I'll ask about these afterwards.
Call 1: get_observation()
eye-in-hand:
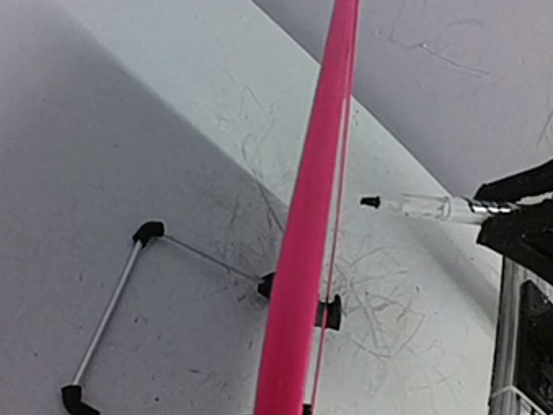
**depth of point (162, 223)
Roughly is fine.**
Roughly 40 cm.

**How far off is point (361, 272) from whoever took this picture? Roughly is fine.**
Roughly 52 cm.

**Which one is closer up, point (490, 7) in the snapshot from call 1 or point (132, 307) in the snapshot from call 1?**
Point (132, 307) in the snapshot from call 1.

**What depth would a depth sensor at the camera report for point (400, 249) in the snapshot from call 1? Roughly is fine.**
Roughly 58 cm.

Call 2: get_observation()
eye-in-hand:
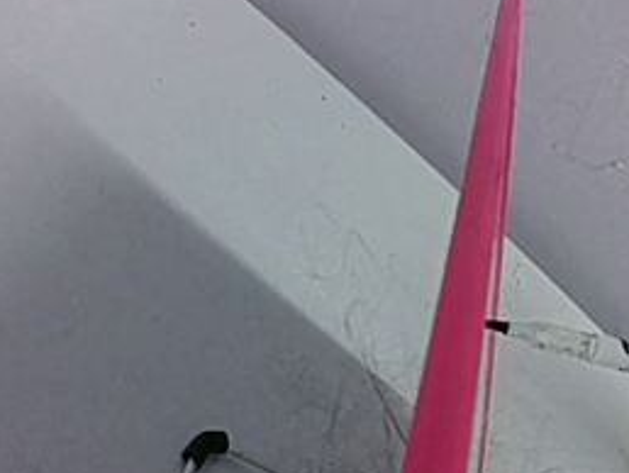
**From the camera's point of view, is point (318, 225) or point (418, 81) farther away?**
Point (418, 81).

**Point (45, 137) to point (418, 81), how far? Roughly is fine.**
Roughly 39 cm.

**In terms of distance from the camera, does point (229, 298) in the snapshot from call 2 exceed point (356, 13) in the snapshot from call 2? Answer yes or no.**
No.

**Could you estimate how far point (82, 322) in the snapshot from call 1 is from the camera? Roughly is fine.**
Roughly 32 cm.

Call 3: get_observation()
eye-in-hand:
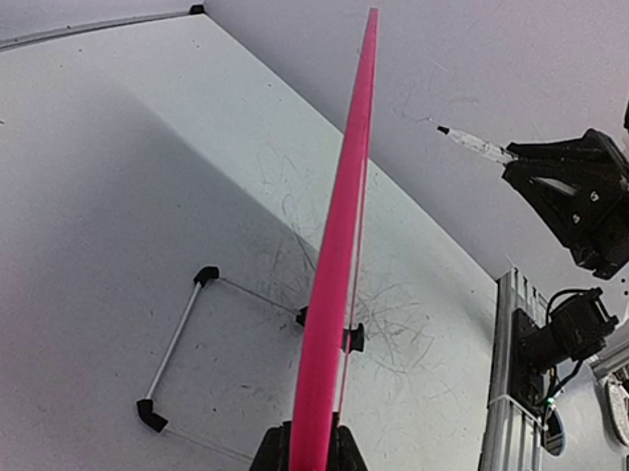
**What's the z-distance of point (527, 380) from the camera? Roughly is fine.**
Roughly 58 cm.

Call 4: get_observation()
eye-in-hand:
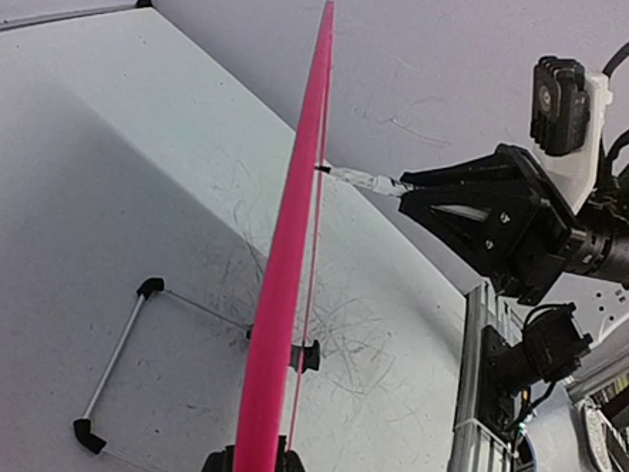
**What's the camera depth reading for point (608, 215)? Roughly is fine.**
Roughly 30 cm.

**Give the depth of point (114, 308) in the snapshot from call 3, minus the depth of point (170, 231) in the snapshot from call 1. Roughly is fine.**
-9 cm.

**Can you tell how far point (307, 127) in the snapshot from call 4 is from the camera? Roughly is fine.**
Roughly 13 cm.

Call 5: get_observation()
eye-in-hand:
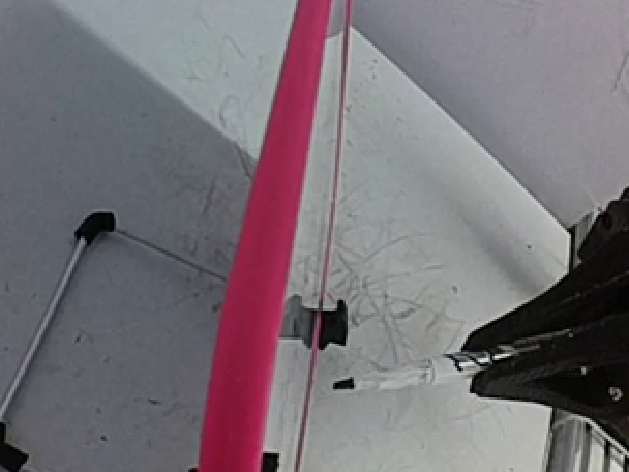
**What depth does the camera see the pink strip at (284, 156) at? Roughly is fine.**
Roughly 9 cm.

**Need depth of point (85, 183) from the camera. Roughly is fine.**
Roughly 40 cm.

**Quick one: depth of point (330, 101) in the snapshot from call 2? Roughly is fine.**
Roughly 72 cm.

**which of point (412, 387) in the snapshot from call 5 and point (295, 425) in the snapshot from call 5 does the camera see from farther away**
Point (412, 387) in the snapshot from call 5.

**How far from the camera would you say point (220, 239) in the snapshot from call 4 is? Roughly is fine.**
Roughly 48 cm.

